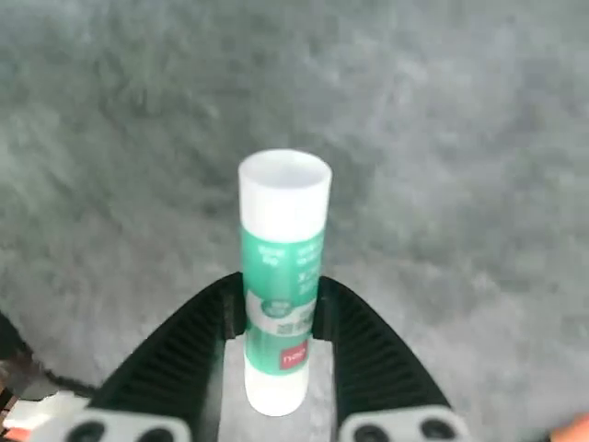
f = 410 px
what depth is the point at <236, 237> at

133 mm

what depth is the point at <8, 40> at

100 mm

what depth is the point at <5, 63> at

104 mm

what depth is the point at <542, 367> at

152 mm

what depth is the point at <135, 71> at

101 mm

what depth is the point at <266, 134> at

107 mm

